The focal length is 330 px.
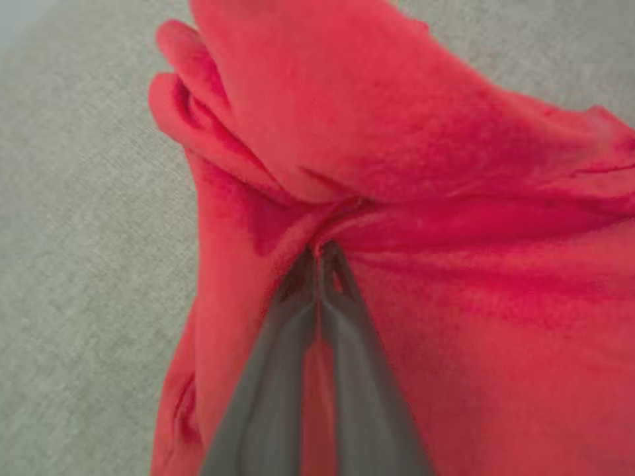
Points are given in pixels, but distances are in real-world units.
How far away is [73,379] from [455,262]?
0.153 metres

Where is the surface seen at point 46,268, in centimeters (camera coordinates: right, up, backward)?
(-11.6, -1.3, -14.0)

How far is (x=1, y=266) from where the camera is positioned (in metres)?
0.143

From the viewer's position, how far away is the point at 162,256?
5.31 inches

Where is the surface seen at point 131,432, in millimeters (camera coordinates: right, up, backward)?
(-70, -73, -122)

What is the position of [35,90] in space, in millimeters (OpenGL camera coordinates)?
(-149, 78, -168)

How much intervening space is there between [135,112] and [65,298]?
88mm

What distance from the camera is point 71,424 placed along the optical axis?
12.5 cm

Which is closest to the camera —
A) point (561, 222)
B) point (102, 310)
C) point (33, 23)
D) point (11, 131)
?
point (561, 222)

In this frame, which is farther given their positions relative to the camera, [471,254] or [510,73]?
[510,73]

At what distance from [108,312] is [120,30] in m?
0.147

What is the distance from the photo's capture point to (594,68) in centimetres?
14.0

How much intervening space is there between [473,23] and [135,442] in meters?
0.231

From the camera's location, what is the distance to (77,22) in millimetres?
177

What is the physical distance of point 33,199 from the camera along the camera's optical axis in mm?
149

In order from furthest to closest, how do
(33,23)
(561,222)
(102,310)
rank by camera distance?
(33,23), (102,310), (561,222)

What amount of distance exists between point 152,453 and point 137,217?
0.299 ft

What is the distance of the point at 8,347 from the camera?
0.134m

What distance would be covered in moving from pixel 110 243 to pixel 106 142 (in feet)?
0.163

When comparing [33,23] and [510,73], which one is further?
[33,23]

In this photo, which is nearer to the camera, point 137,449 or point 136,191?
point 137,449

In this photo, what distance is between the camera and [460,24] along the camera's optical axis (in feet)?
0.485

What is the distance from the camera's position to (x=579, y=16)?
14.6 cm
